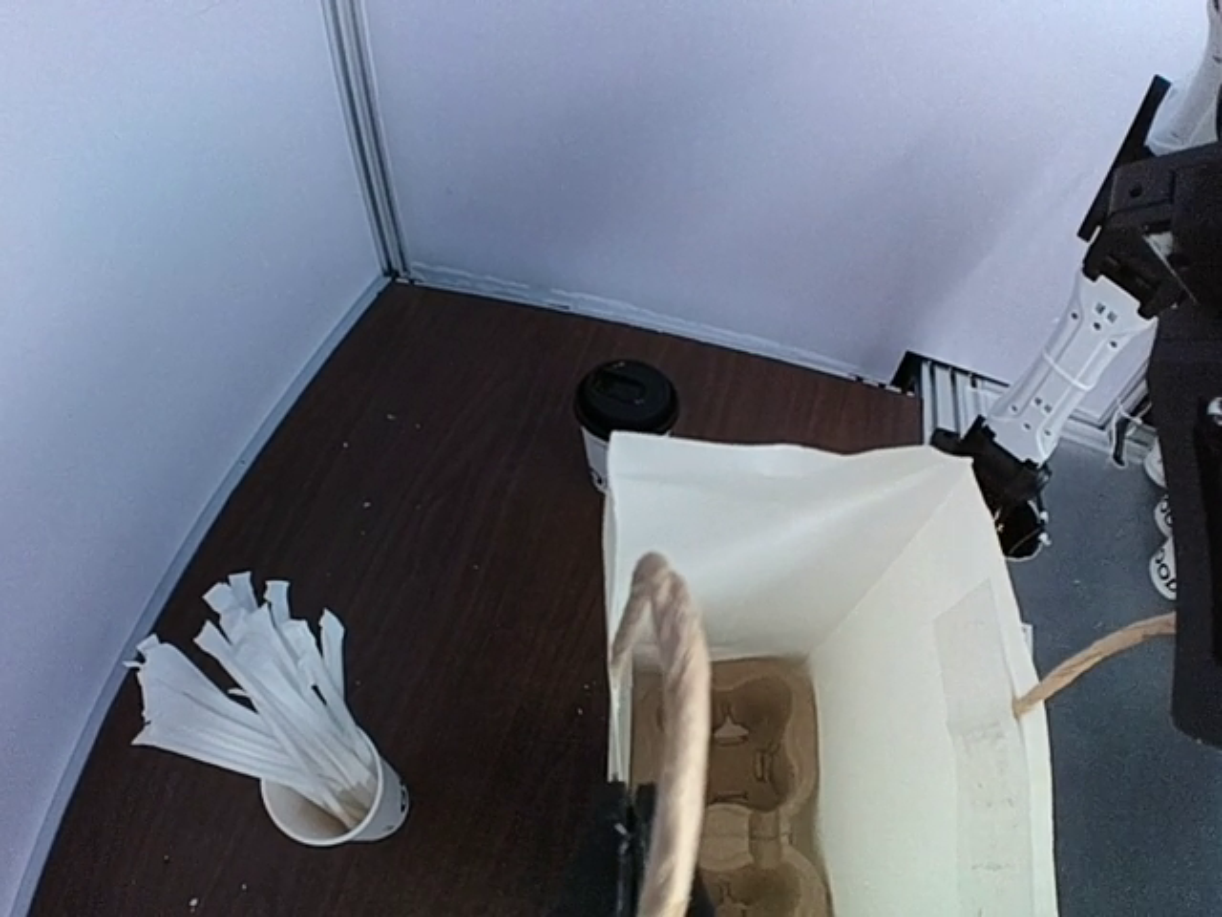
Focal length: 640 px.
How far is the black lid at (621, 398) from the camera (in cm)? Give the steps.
Real span ≈ 8.4 cm
Edge pixels: (575, 403), (675, 393)
Apparent span = √((675 - 575)² + (403 - 393)²) = 100 px
Distance from the camera = focal length × real span / apparent span = 640 × 8.4 / 100 = 53.8 cm
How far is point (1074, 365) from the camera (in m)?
0.388
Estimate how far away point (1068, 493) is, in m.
0.635
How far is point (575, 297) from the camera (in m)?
0.806
